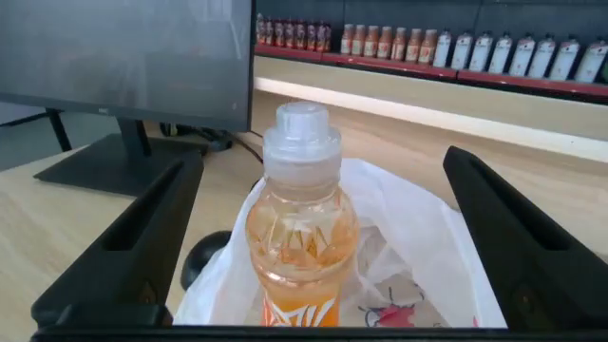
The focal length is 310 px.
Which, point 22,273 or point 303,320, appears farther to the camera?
point 22,273

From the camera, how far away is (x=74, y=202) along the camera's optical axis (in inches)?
18.49

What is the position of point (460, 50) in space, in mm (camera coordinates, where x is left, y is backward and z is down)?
(-737, -1487, -559)

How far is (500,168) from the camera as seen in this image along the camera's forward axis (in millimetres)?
414

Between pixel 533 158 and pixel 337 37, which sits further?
pixel 337 37

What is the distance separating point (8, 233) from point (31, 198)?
0.081 m

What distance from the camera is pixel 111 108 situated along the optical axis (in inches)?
19.53

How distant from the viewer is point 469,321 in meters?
0.274

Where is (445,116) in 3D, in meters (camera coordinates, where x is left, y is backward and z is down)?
(-0.137, -0.308, -0.051)

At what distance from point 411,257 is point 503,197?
0.229 metres

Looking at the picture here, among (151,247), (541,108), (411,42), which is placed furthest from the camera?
(411,42)

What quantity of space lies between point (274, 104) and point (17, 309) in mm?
437

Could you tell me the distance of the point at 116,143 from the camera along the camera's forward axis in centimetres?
61.2

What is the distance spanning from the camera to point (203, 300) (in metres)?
0.243

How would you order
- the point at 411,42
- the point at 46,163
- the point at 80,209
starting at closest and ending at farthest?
the point at 80,209 < the point at 46,163 < the point at 411,42

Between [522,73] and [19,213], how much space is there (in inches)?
70.57

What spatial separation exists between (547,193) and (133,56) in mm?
604

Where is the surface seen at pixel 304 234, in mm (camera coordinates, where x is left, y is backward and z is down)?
(0, -158, 33)

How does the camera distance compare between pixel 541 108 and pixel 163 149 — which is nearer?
pixel 541 108

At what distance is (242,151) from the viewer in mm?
619

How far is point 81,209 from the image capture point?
45.5cm

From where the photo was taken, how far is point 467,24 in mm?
1573
